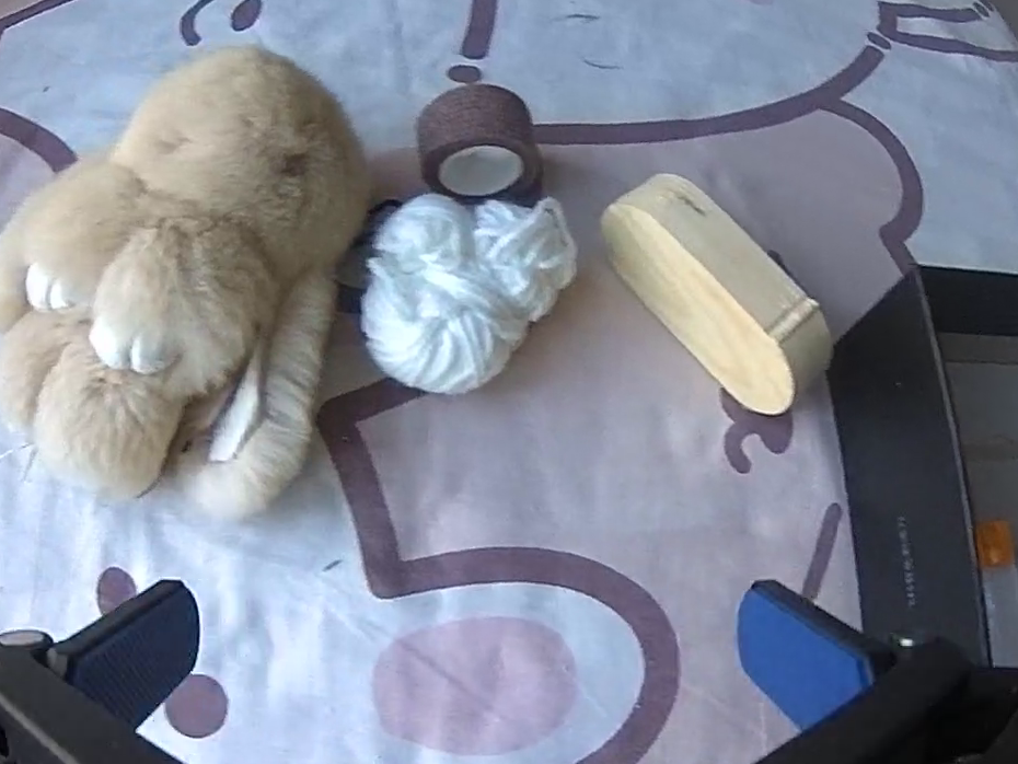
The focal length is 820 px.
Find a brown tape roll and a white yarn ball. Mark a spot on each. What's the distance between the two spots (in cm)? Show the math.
Brown tape roll: pixel (472, 135), depth ≈ 27.0 cm
White yarn ball: pixel (460, 278), depth ≈ 25.1 cm
Offset across the image ≈ 5.4 cm
Depth offset = 27.0 − 25.1 = 1.9 cm
Straight-line distance = √(offset across the image² + depth offset²) = √(5.4² + 1.9²) = 5.7 cm
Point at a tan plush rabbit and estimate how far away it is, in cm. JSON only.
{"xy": [169, 274], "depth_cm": 21.4}
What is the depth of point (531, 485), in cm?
26.7
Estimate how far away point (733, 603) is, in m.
0.257
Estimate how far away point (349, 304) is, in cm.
26.7
